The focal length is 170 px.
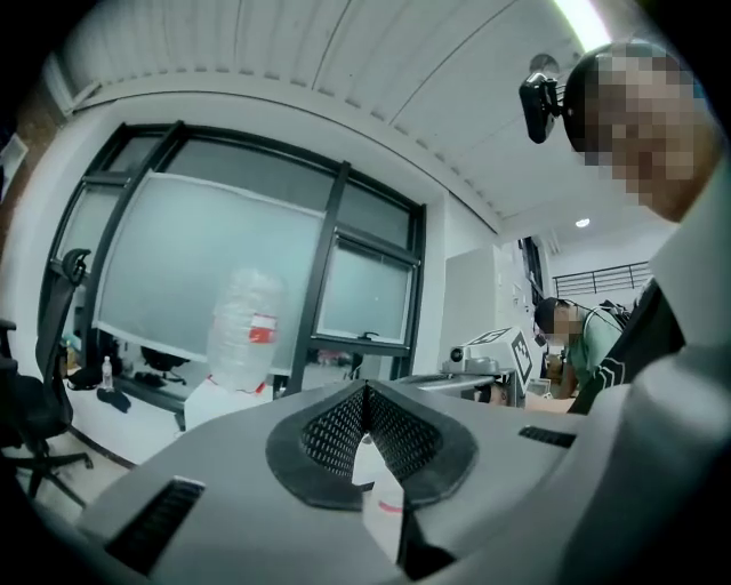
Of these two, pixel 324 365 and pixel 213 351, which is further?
pixel 324 365

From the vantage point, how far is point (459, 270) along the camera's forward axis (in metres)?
1.169

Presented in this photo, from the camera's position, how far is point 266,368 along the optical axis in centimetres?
56.5

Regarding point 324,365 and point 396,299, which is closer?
point 324,365

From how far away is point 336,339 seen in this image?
3.846 ft

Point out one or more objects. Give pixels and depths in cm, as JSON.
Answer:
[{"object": "dispenser", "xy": [219, 400], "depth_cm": 41.4}]

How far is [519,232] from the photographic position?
1.642 metres

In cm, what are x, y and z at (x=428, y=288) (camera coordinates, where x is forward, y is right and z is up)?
(142.1, 56.9, 4.5)

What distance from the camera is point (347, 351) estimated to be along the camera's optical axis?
120.3 cm

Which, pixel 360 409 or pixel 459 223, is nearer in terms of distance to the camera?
pixel 360 409

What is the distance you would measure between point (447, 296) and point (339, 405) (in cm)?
132.2

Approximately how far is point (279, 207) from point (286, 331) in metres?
0.898

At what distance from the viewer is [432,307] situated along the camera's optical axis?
4.420 feet

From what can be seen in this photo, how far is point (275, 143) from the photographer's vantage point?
1096 millimetres

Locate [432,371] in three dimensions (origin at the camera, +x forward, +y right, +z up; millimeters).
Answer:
(1192, 531, -598)

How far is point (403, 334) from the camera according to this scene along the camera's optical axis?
1.470 m

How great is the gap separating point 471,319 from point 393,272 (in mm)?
758

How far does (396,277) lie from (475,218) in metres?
1.258
